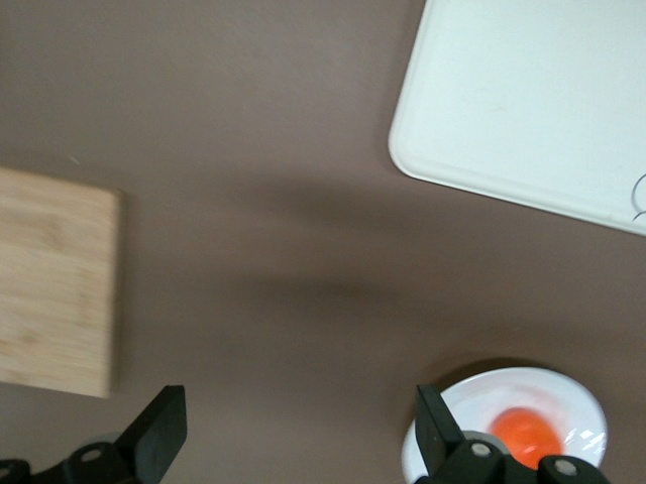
distance from the orange seen at (525, 432) to the point at (332, 318)?
The estimated distance from the point at (332, 318) to the orange seen at (525, 432) is 24.8 centimetres.
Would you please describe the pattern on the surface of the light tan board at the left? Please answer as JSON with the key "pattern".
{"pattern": "wood grain"}
What's the z-distance of the plate seen at (577, 402) from the camera?
The range from the camera to the plate seen at (577, 402) is 43.3 centimetres.
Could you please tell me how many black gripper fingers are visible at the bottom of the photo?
There are two black gripper fingers visible.
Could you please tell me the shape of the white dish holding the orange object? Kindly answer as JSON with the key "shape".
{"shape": "round"}
Give me the range from the camera to the point at (335, 381).
The camera depth at the point at (335, 381) is 45.0 centimetres.
